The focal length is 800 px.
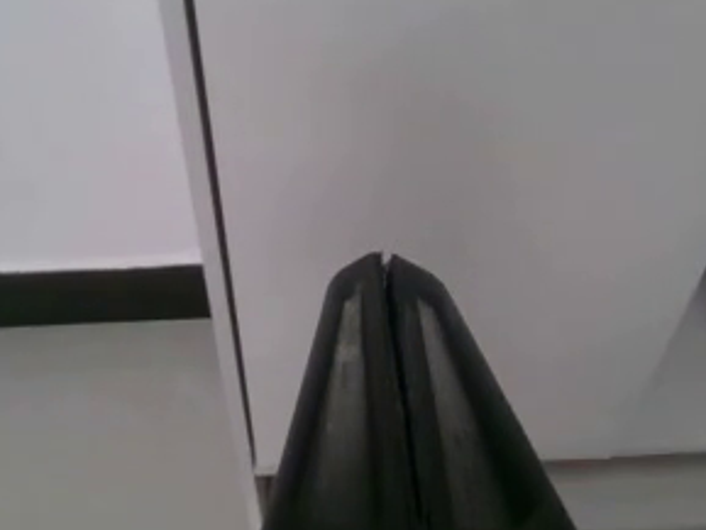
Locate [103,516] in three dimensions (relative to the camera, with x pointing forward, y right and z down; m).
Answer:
(0.587, -0.190, 0.191)

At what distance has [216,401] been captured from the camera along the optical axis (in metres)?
0.650

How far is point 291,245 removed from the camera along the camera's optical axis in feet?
1.123

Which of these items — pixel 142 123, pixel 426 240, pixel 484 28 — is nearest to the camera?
pixel 484 28

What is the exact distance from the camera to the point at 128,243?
643 millimetres

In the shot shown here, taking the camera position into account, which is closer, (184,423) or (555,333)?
(555,333)

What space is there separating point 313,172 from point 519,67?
8.5cm

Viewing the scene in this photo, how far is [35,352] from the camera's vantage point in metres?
0.673

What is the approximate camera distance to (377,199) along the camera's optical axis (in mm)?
328

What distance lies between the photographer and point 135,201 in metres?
0.617

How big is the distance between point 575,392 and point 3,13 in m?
0.422

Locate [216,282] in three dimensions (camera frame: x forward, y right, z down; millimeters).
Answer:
(351, -61, 8)

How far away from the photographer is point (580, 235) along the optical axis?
1.157ft

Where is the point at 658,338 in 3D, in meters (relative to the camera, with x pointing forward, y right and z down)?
(0.410, 0.154, 0.037)

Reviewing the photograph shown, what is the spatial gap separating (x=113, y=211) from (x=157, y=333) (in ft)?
0.402

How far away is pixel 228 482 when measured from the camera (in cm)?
60.7

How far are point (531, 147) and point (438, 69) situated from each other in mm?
53

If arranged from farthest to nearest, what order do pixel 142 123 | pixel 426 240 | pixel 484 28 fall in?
pixel 142 123 → pixel 426 240 → pixel 484 28

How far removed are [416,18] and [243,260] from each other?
12.7 cm

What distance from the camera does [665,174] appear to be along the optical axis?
332 mm

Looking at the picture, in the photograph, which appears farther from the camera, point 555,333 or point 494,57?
point 555,333

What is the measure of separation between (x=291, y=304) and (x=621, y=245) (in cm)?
14.9

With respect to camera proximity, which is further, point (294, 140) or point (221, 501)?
point (221, 501)
